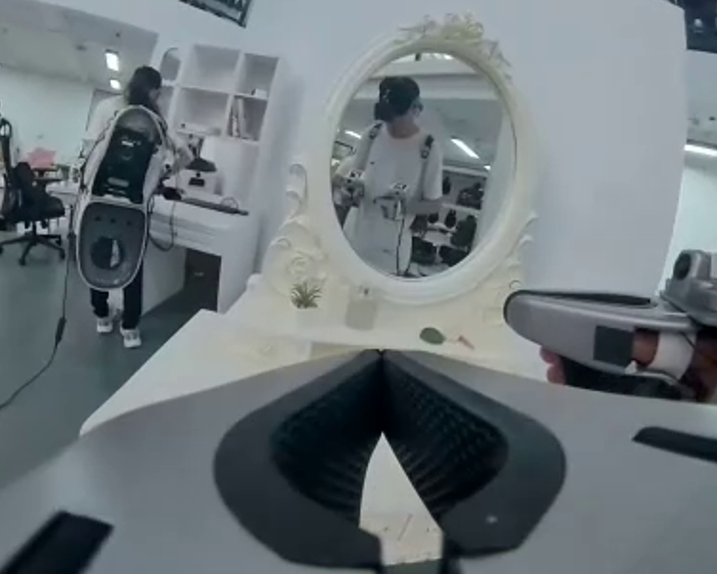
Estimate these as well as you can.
am i right that the tiny plant at 306,290 is further from camera than point 229,235
No
Which is nearer to the camera, would you say: point 224,117 or point 529,203? Reply in plain English.
That's point 529,203.
Point 170,102 or point 138,56, which one's closer? Reply in plain English.
Point 170,102 sits closer.
Estimate the distance that separates point 170,102 and point 529,203. I need it in cm. Reply in plain English.
About 224 centimetres apart.
